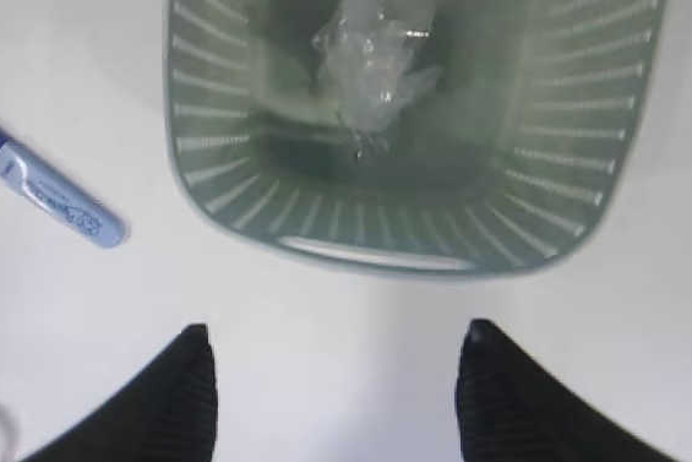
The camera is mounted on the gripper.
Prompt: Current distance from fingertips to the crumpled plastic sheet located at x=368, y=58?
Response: 0.186 meters

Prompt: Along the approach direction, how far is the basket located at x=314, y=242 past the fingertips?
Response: 0.097 meters

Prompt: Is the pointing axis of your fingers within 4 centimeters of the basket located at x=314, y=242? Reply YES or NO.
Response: YES

